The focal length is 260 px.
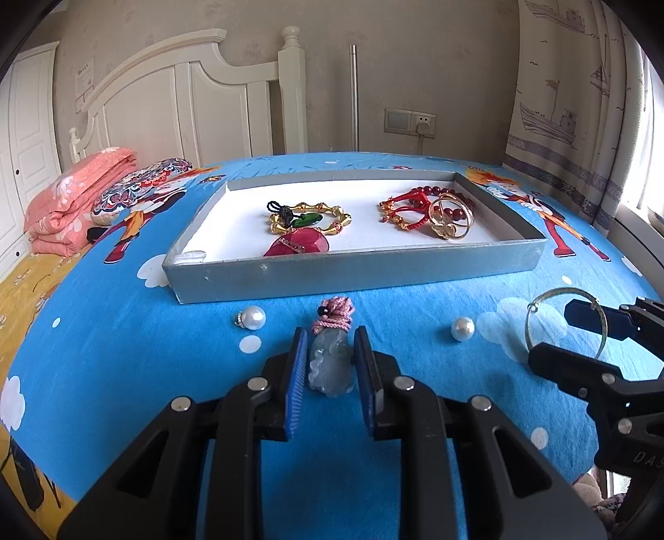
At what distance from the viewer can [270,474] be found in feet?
0.25

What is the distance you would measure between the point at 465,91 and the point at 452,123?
0.446 feet

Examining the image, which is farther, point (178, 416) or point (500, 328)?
point (500, 328)

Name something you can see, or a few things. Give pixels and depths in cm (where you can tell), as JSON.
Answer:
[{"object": "pink cord knot", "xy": [336, 314]}, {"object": "patterned pillow", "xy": [137, 191], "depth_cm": 50.7}, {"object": "red pendant", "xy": [299, 245], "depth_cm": 16.2}, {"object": "pale jade pendant", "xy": [329, 366], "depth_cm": 11.2}, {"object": "gold bamboo bracelet", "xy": [335, 228]}, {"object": "white headboard", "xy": [199, 96], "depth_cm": 68.5}]

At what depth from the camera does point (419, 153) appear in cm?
77.4

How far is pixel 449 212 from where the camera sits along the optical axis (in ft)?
0.76

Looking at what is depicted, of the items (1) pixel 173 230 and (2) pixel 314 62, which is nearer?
(1) pixel 173 230

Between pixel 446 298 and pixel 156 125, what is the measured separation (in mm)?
1195

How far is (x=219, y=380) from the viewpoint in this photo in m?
0.11

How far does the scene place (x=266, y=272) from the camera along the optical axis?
14.4cm

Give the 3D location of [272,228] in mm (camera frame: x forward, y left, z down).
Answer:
(216, 50, -39)

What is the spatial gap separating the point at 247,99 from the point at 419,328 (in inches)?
35.43

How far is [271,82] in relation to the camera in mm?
657

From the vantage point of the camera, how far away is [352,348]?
0.12 metres

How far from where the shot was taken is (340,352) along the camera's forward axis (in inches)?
4.55

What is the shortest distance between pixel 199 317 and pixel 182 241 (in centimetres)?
5.9

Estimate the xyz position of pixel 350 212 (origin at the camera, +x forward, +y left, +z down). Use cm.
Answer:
(24.7, -1.9, -6.0)

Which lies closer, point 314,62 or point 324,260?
point 324,260
